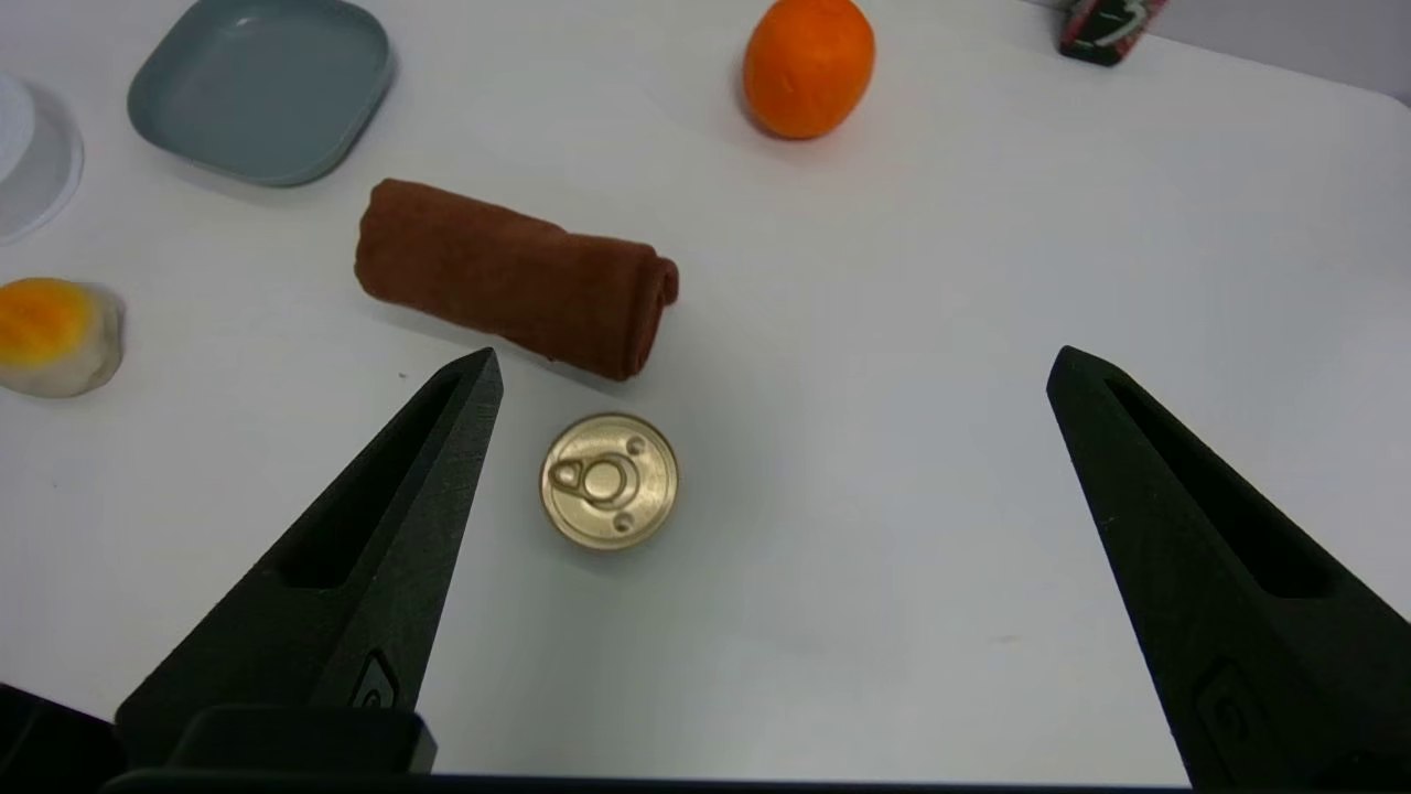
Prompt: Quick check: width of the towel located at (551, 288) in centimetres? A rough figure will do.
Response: For the towel located at (551, 288), the width is 6 cm.

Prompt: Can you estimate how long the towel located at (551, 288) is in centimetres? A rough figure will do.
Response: Tip to tip, the towel located at (551, 288) measures about 15 cm.

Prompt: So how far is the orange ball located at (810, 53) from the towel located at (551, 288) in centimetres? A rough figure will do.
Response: Straight-line distance, the orange ball located at (810, 53) to the towel located at (551, 288): 18 cm.

